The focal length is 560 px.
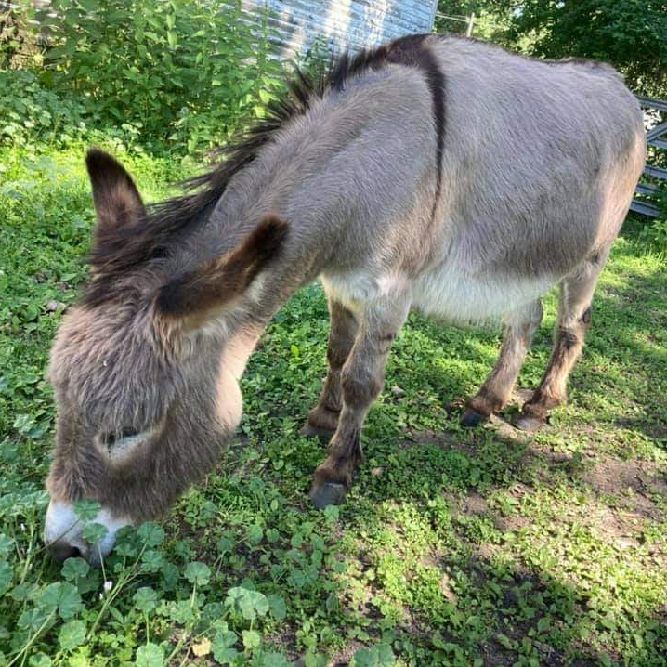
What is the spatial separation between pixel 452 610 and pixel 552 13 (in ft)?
41.9

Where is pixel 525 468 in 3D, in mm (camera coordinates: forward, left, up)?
(3377, -1161, -818)

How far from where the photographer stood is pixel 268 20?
34.3 feet

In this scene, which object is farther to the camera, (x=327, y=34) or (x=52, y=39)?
(x=327, y=34)

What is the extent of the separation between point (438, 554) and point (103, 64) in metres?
6.44

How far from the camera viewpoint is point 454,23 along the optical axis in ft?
106

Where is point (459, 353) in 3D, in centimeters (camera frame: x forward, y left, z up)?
(447, -101, -16)

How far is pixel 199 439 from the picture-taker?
207 cm

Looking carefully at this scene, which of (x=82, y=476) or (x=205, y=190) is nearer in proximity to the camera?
(x=82, y=476)

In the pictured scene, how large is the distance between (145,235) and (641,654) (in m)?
2.63

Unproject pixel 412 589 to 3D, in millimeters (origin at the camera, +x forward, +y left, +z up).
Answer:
(2443, -348, -1121)

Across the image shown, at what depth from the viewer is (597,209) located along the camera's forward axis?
11.1 feet

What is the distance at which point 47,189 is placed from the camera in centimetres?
507

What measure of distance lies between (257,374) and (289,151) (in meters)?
1.75

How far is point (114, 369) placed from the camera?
5.74 feet

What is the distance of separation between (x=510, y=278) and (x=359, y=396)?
1.14m

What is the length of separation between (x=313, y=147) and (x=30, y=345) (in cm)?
221

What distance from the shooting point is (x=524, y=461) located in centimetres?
345

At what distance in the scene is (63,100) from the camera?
649 cm

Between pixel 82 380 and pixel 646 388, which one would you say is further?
pixel 646 388

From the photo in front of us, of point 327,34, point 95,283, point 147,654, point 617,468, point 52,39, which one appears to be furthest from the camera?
point 327,34

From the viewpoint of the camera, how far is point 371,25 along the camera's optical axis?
1208 centimetres

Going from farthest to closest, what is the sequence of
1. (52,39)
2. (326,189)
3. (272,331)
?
(52,39) → (272,331) → (326,189)
